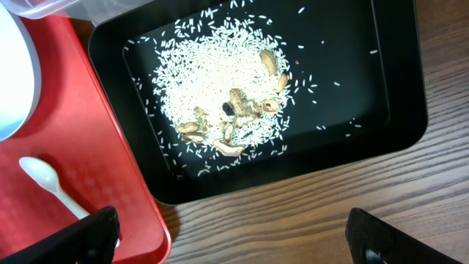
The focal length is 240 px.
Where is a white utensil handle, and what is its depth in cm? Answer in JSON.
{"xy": [74, 206], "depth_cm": 29.6}
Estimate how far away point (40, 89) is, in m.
0.26
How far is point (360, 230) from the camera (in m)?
0.09
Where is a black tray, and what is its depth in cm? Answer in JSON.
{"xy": [377, 101], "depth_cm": 23.7}
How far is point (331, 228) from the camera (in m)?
0.28
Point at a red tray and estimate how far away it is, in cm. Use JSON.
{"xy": [70, 136], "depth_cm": 28.1}
